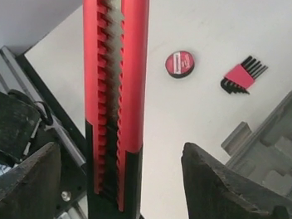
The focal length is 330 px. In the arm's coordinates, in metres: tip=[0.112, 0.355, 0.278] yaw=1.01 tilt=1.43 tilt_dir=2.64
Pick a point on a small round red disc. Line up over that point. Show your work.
Small round red disc: pixel (179, 65)
Spot straight below the gripper: (120, 148)
Error right in the picture ≈ -0.016 m, ignoring height (the point only appears right of the landing spot because of the viewpoint)
Error up in the picture ≈ 0.243 m
Picture right, in the arm's axes = (cos(yaw), sin(yaw)) = (cos(1.01), sin(1.01)) = (0.532, 0.847)
Picture up, in the arm's axes = (-sin(yaw), cos(yaw)) = (-0.847, 0.532)
Move = error right × picture right + error up × picture up = -0.016 × (0.532, 0.847) + 0.243 × (-0.847, 0.532) = (-0.214, 0.116) m
New position = tip + move = (0.112, 0.355) + (-0.214, 0.116) = (-0.102, 0.471) m
Length of the move = √((-0.214)² + 0.116²) = 0.243 m
Lined up before the move (within 0.02 m)? 0.243 ≥ 0.02, so no
